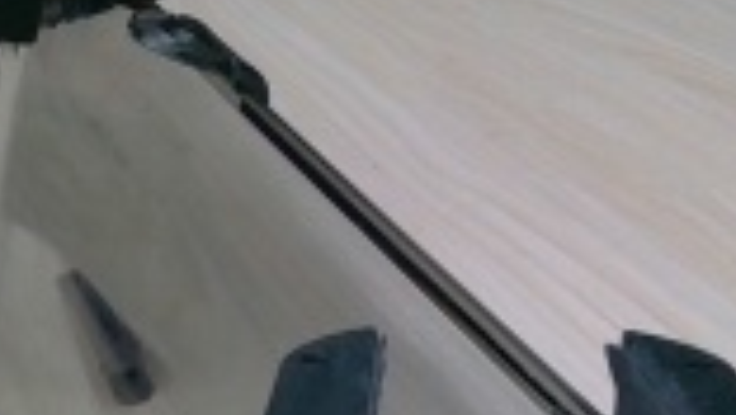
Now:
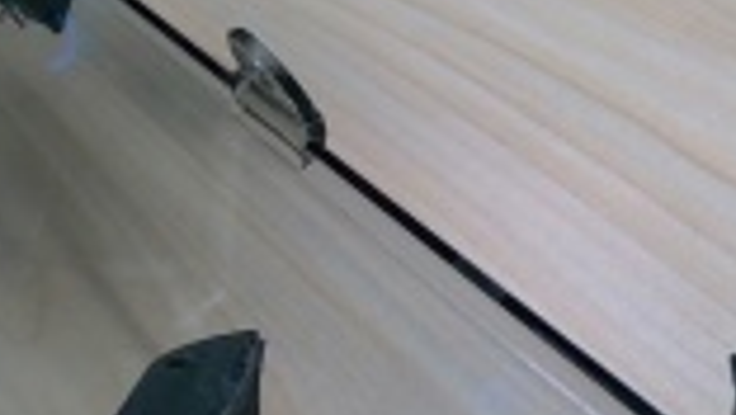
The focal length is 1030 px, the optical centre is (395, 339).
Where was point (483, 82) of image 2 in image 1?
[619, 328]
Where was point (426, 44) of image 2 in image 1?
[574, 287]
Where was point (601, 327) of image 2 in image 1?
out of view
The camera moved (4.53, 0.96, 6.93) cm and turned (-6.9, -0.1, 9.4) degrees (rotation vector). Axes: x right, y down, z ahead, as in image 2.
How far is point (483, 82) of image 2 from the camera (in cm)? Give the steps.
Match in image 1: (619, 328)
Lens distortion: small
Corrected for the turn = (619, 328) rotated by (6.9, 0.1, -9.4) degrees = (608, 167)
Shift in x = 608 - 483 = 125 px
Pixels from centre = 608 - 395 = 213 px
Depth = (focal length · move right - pixels from centre · move ahead) / shift = (1030 · 4.53 - 213 · 6.93) / 125 = (4665.9 - 1476.09) / 125 = 3189.81 / 125 = 25.5 cm
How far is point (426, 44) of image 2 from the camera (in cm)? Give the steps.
Match in image 1: (574, 287)
Lens distortion: small
Corrected for the turn = (574, 287) rotated by (6.9, 0.1, -9.4) degrees = (557, 132)
Shift in x = 557 - 426 = 131 px
Pixels from centre = 557 - 395 = 162 px
Depth = (focal length · move right - pixels from centre · move ahead) / shift = (1030 · 4.53 - 162 · 6.93) / 131 = (4665.9 - 1122.66) / 131 = 3543.24 / 131 = 27.0 cm
